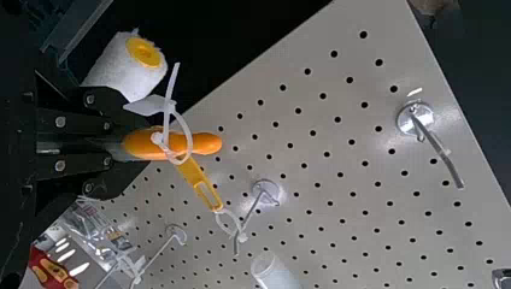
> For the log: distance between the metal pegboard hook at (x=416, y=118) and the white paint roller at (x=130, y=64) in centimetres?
approx. 24.7 cm
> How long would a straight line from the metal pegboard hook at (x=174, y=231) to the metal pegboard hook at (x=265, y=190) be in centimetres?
approx. 17.0 cm
